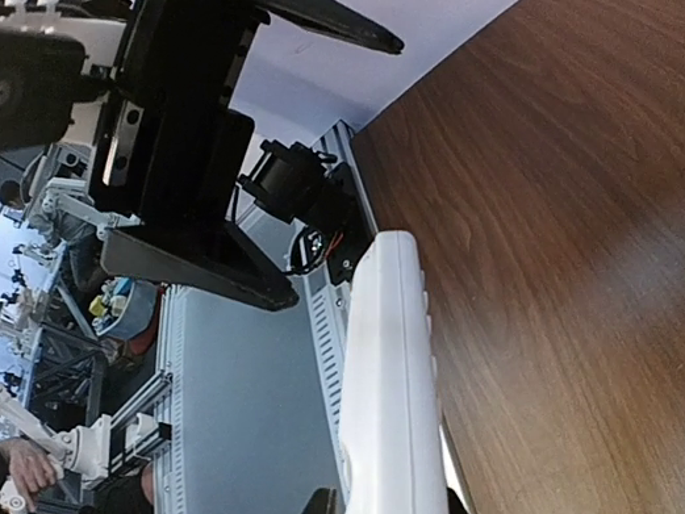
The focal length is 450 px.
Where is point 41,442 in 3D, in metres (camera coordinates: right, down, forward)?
(-0.647, 0.382, 0.744)

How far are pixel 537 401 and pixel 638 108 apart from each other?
292mm

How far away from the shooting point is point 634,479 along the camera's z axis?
0.234m

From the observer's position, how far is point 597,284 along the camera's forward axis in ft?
1.044

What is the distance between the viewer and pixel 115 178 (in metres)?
0.169

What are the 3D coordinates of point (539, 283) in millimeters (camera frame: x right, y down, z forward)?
(170, 22, 359)

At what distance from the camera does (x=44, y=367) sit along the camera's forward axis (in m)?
3.017

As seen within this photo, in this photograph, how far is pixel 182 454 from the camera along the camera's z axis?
0.654 metres

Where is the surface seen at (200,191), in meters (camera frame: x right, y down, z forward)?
(-0.065, -0.030, 0.195)

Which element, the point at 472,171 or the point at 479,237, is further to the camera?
the point at 472,171

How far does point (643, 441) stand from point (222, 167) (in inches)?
12.38

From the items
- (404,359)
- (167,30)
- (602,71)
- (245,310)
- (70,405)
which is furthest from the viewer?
(70,405)

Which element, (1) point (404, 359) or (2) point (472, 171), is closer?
(1) point (404, 359)

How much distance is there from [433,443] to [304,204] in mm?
469

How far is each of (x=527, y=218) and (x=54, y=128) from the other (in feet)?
1.258

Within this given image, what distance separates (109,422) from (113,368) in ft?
9.444

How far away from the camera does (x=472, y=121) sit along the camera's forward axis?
1.662 feet

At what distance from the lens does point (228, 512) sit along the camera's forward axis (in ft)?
1.684

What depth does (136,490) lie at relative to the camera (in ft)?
2.398

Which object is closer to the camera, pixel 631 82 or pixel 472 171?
pixel 631 82

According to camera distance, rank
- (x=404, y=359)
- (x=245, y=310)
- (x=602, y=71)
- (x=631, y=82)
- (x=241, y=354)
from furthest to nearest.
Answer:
(x=245, y=310) → (x=241, y=354) → (x=602, y=71) → (x=631, y=82) → (x=404, y=359)

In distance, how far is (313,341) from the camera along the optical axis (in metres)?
0.535

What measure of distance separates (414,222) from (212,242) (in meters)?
0.347
